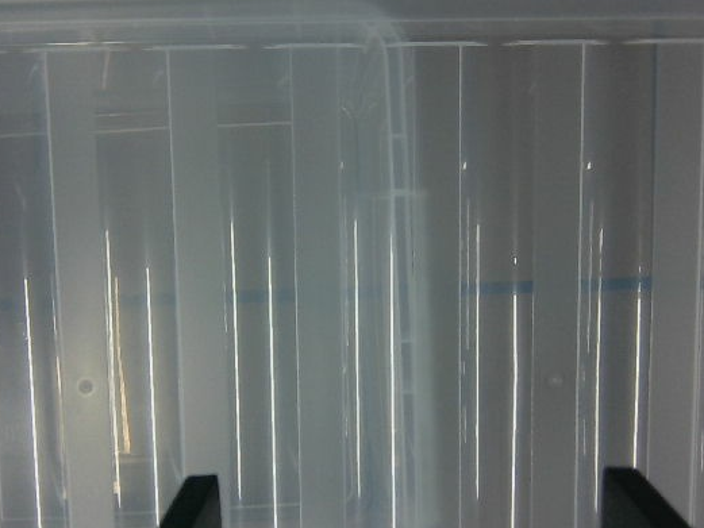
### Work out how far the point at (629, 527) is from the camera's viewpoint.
13.0 cm

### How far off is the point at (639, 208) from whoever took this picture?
50.3 cm

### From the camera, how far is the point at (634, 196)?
50.3 cm

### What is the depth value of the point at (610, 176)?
50.1 cm

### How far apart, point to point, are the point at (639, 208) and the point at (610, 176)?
3.6 cm

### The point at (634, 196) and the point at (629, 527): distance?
42.4 cm

